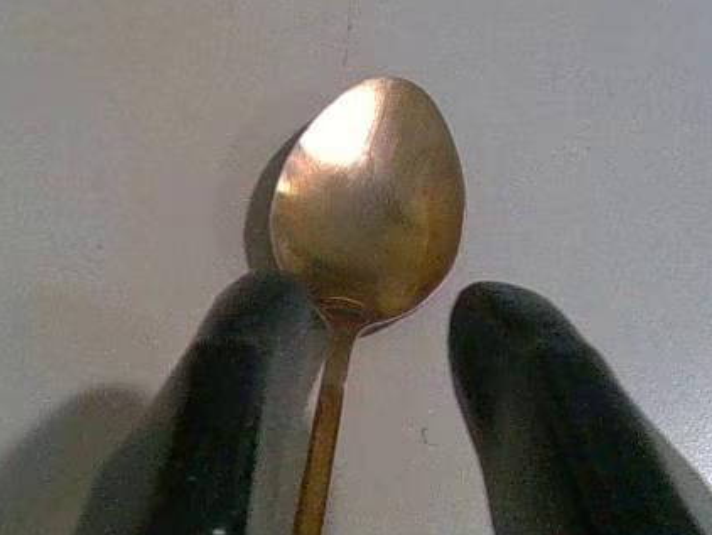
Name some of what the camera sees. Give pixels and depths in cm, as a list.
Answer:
- golden spoon [370,196]: 13.7 cm

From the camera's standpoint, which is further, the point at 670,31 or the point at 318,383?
the point at 670,31

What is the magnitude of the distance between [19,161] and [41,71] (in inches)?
1.00

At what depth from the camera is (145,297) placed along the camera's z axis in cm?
12.7

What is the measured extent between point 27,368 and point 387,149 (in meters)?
0.079

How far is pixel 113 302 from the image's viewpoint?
0.126m

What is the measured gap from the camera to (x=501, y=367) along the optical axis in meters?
0.085

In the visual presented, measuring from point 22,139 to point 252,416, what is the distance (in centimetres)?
10.6

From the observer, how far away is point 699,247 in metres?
0.150

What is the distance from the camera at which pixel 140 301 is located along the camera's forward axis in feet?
0.415

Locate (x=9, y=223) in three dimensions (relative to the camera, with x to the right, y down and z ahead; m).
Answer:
(-0.069, -0.009, 0.133)

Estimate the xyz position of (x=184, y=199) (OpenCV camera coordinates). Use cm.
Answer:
(-3.5, -1.4, 13.8)

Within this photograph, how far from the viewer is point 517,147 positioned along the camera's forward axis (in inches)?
6.05

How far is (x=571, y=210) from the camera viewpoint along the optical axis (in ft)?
0.486

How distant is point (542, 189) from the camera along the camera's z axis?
14.9 cm

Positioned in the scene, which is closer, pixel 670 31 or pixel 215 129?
pixel 215 129

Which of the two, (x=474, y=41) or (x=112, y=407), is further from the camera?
(x=474, y=41)

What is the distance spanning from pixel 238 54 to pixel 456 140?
0.055m
